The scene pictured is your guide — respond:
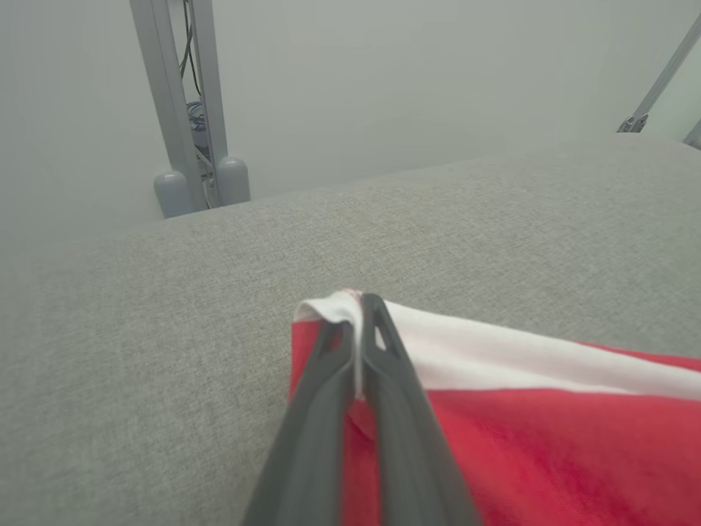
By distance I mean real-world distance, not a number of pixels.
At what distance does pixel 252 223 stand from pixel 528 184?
0.710 feet

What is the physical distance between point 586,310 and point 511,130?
0.642 m

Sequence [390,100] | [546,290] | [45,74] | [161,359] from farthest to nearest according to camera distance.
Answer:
[390,100] > [45,74] > [546,290] > [161,359]

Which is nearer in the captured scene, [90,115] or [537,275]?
[537,275]

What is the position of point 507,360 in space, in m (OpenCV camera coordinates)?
(0.063, 0.039, 0.139)

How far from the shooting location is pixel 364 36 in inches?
18.04

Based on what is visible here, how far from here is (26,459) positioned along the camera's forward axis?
104 millimetres

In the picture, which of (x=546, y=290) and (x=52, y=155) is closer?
(x=546, y=290)

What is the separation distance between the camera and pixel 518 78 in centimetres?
62.7

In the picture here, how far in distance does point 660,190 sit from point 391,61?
1.186 feet

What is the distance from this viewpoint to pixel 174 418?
11.8 cm

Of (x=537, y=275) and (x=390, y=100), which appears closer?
(x=537, y=275)

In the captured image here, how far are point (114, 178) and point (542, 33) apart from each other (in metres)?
0.673

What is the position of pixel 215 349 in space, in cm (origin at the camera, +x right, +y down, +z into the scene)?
(-5.2, 3.4, 13.9)

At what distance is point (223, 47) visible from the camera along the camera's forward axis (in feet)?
1.305

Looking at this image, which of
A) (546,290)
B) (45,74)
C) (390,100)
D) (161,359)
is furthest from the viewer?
(390,100)

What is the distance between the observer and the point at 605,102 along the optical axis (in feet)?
2.602

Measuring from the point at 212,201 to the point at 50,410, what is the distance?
42.1 centimetres

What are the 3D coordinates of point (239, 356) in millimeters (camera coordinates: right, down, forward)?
(-43, 36, 138)

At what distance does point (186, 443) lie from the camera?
11.3 centimetres

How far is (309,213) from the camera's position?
21.4cm

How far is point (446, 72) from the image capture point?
21.73 inches

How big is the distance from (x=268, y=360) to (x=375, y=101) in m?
0.485
